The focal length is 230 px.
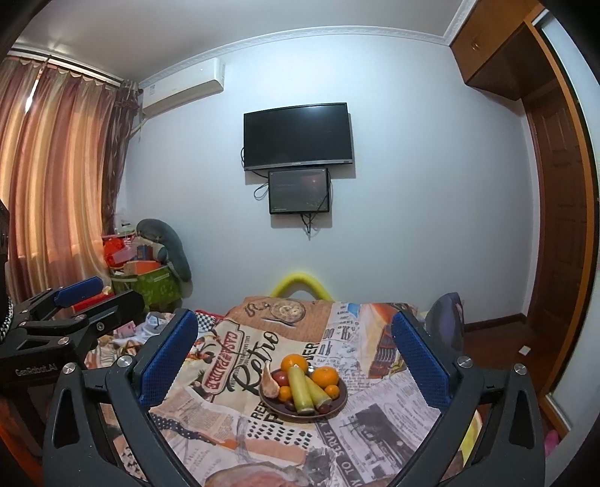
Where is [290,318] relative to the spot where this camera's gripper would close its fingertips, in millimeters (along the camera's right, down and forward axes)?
(-13, 210, 659)

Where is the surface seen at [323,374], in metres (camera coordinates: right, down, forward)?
(0.066, 0.283, 0.461)

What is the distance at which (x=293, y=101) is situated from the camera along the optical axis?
56.41 inches

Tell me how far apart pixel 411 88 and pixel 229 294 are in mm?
2104

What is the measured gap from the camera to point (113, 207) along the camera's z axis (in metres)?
1.650

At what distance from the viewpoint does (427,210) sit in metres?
1.373

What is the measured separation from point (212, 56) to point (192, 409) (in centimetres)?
234.5

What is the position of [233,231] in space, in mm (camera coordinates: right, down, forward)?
(-437, -118, 1641)

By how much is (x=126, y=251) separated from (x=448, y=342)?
2323mm

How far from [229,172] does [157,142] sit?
0.863 metres

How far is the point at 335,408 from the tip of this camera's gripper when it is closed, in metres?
0.383

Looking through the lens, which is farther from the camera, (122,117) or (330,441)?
(122,117)

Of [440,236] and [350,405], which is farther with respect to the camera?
[440,236]

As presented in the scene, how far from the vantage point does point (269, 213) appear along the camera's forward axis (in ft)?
5.183

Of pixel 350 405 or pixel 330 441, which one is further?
pixel 350 405

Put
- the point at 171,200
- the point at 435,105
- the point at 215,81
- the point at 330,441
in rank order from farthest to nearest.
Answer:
the point at 171,200 → the point at 215,81 → the point at 435,105 → the point at 330,441

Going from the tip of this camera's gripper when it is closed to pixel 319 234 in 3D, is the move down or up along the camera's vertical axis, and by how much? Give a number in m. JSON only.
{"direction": "up", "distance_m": 0.125}

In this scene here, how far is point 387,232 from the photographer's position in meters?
1.449

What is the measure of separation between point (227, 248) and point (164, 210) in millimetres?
675

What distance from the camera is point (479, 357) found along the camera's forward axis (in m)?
1.121

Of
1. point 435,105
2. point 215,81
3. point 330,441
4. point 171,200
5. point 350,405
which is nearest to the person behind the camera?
point 330,441

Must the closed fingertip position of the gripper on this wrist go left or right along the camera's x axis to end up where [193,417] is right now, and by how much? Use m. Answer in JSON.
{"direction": "left", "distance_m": 0.203}

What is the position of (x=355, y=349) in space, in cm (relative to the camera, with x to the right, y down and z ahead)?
(17.5, 28.7, 59.4)

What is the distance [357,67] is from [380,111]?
1.400 ft

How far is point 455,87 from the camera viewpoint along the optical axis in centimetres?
115.1

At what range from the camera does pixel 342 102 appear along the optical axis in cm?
137.3

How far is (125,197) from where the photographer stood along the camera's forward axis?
1.787 metres
